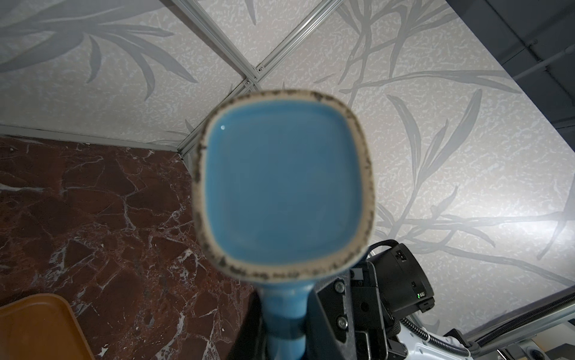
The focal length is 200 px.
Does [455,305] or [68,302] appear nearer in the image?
[68,302]

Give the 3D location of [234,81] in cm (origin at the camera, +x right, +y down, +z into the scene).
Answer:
(-17.8, -31.3, 68.8)

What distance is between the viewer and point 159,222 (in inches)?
20.34

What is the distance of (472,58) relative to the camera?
565 mm

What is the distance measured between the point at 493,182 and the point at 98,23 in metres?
0.980

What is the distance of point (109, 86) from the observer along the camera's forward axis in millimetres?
453

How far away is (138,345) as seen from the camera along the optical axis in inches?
13.75

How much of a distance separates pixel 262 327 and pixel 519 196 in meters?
0.815

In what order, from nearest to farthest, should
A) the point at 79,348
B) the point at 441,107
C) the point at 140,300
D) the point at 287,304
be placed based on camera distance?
the point at 287,304 → the point at 79,348 → the point at 140,300 → the point at 441,107

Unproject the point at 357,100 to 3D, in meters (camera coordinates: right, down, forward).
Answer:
(0.230, -0.239, 0.652)

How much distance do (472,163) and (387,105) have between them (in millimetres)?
284

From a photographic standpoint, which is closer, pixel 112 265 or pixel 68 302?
pixel 68 302

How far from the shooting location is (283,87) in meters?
0.707

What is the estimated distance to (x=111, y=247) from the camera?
40.0cm

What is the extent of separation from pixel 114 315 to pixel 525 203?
3.238ft

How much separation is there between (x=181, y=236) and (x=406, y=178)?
2.232ft

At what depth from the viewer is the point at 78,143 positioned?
0.458 metres

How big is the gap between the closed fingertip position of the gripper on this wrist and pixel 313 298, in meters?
0.030

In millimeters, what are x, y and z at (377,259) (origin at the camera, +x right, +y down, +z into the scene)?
(107, 88, 237)

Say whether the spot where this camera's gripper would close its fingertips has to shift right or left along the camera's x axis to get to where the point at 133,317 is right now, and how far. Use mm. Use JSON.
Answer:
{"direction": "left", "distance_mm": 276}

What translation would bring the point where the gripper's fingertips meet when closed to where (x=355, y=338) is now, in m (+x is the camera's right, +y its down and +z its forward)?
(0.051, 0.057, 0.052)

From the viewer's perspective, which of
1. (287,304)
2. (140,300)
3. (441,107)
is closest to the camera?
(287,304)

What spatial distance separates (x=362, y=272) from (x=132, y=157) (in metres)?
0.643

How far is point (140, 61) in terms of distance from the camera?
0.451 m

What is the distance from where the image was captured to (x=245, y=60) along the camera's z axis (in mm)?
622

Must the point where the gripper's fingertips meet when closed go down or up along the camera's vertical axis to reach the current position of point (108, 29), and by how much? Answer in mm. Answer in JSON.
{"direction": "up", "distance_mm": 308}

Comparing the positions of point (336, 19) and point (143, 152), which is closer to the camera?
point (143, 152)
